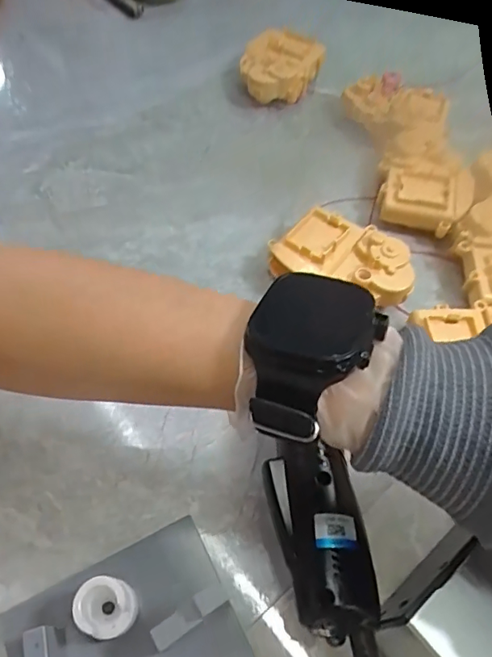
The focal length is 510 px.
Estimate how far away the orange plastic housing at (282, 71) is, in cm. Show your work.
Endpoints: (239, 61), (322, 61)
Physical span ≈ 8.2 cm
Span in the image = 322 − 239 = 83 px
Depth = focal length × physical span ÷ span in the image = 510 × 8.2 ÷ 83 = 50.4 cm
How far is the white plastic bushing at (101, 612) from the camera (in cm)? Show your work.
Endpoints: (71, 608), (139, 608)
Physical span ≈ 3.3 cm
Span in the image = 139 − 71 = 68 px
Depth = focal length × physical span ÷ span in the image = 510 × 3.3 ÷ 68 = 24.8 cm
